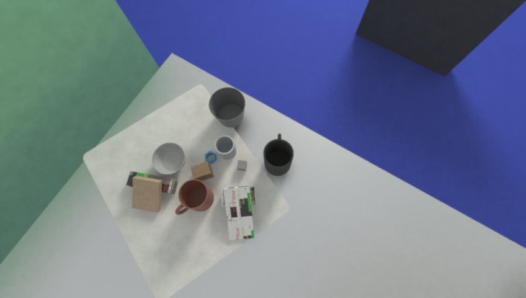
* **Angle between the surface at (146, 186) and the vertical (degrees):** 59 degrees
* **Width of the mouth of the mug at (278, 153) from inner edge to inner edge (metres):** 0.073 m
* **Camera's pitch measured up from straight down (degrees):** 17 degrees
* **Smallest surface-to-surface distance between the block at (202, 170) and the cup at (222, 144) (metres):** 0.038 m
